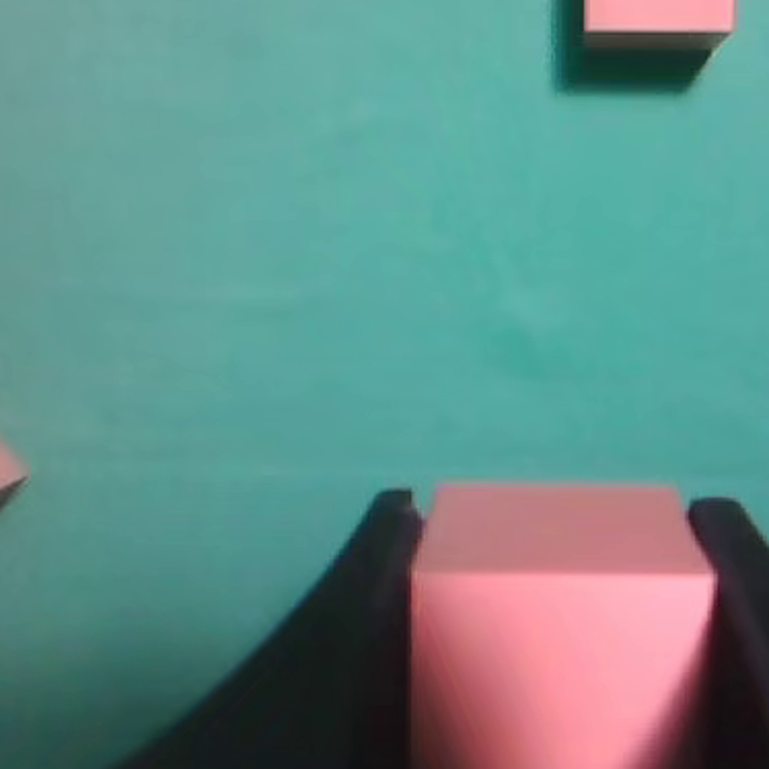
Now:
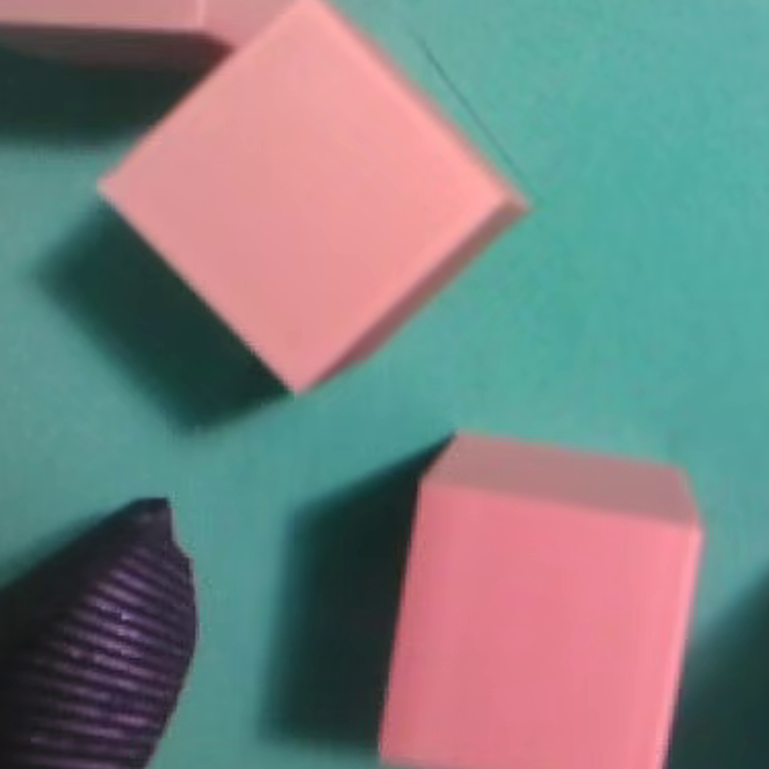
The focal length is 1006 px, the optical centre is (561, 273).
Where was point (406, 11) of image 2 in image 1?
out of view
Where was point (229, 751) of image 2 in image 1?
out of view
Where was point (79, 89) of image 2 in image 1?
out of view
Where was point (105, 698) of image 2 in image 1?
on the gripper
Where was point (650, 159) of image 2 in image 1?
out of view
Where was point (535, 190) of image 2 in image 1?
out of view
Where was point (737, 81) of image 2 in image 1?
out of view
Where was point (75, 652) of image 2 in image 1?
on the gripper
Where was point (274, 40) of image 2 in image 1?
out of view
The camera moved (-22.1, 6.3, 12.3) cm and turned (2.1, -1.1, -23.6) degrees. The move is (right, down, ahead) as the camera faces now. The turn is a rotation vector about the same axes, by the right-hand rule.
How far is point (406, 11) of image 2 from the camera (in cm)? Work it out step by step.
Same point in image 1: out of view, so can't triangulate
Estimated depth: about 12.9 cm
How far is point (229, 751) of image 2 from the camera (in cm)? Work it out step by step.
Same point in image 1: out of view, so can't triangulate
Estimated depth: about 13.6 cm
